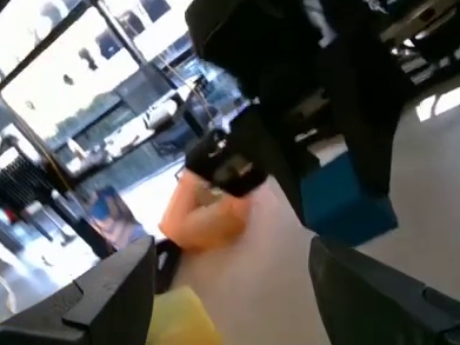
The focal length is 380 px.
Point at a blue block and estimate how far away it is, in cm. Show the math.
Pixel: (351, 217)
Edge pixels: (321, 168), (364, 241)
Size in the image = √((364 − 321)² + (241 − 168)²) = 85 px
Actual size ≈ 3.9 cm
Distance = focal length × actual size ÷ size in the image = 380 × 3.9 ÷ 85 = 17.4 cm
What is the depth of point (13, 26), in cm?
317.8
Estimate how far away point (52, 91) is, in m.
3.47
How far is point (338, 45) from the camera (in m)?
0.19
